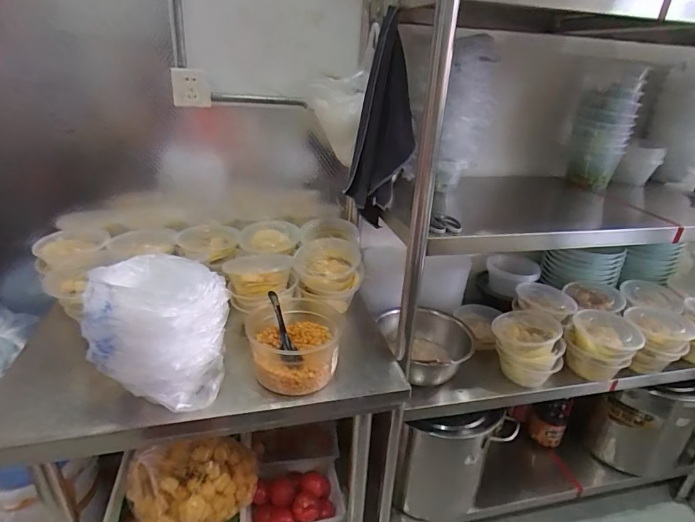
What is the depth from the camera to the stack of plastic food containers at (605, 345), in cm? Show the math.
Edges: (565, 340), (645, 340)
Actual size across the view ≈ 22.3 cm
Size in the image = 645 − 565 = 80 px
Focal length ≈ 430 px
Distance = focal length × actual size ÷ size in the image = 430 × 22.3 ÷ 80 = 119.9 cm
